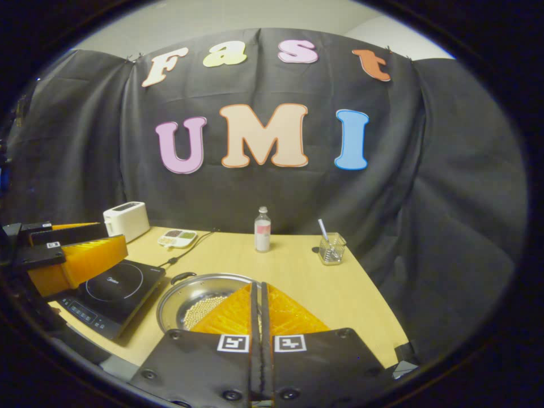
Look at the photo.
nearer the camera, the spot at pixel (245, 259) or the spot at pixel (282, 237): spot at pixel (245, 259)
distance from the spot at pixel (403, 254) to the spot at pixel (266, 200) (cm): 83.9
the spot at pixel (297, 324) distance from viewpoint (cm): 8.3
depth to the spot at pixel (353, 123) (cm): 67.6
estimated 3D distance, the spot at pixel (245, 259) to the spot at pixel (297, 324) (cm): 55.9
